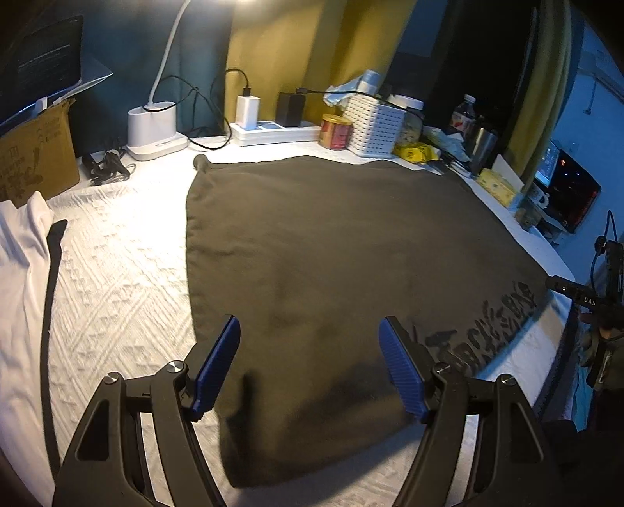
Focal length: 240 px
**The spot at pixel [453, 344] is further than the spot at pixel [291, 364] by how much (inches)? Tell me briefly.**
Depth difference is 1.5 inches.

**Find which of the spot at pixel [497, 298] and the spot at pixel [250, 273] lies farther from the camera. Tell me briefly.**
The spot at pixel [497, 298], by depth.

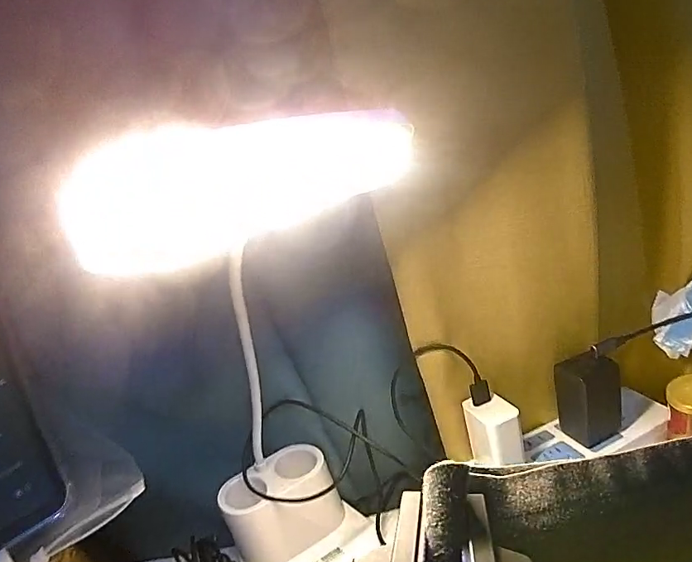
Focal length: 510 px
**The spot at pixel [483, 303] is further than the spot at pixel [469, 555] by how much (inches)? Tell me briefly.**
Depth difference is 10.3 inches.

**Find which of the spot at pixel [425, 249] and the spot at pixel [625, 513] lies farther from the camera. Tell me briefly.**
The spot at pixel [425, 249], by depth.

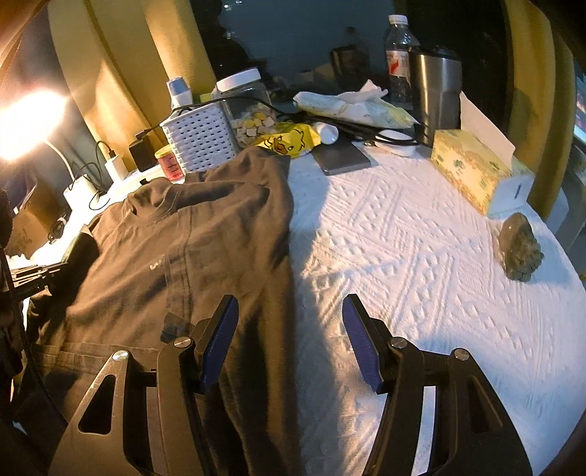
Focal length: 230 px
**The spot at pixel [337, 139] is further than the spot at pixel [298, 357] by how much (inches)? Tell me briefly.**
Depth difference is 7.4 inches.

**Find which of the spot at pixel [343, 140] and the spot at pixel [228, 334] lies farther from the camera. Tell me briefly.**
The spot at pixel [343, 140], by depth.

